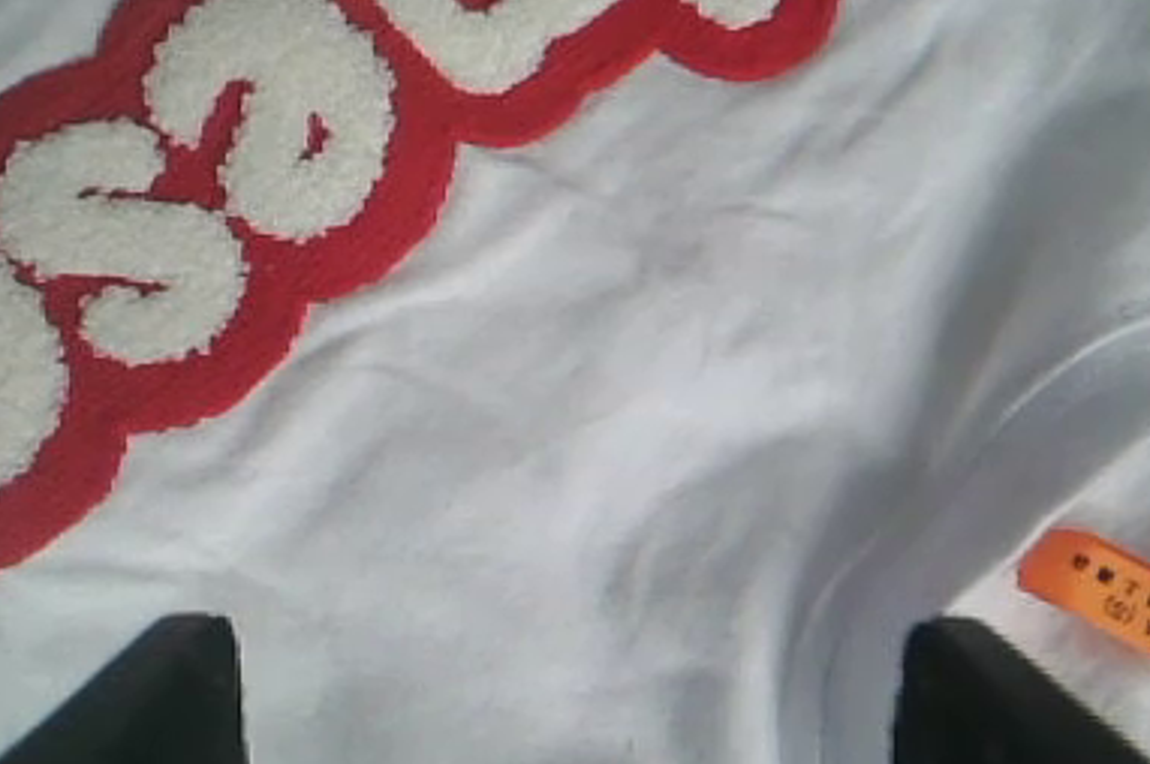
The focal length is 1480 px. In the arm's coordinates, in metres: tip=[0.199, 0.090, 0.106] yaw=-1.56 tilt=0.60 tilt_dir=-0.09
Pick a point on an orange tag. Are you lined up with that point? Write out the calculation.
Orange tag: pixel (1082, 573)
Going straight down, the gripper lands at: (500, 693)
Offset right in the image ≈ 0.095 m
Offset up in the image ≈ 0.020 m
Image right, in the arm's axes = (cos(yaw), sin(yaw)) = (cos(-1.56), sin(-1.56)) = (0.011, -1.000)
Image up, in the arm's axes = (-sin(yaw), cos(yaw)) = (1.000, 0.011)
Move = offset right × image right + offset up × image up = 0.095 × (0.011, -1.000) + 0.020 × (1.000, 0.011) = (0.021, -0.095) m
Goal = tip + move = (0.199, 0.090) + (0.021, -0.095) = (0.220, -0.005) m
Length of the move = √(0.021² + (-0.095)²) = 0.097 m
Lined up (within 0.02 m)? 0.097 ≥ 0.02, so no
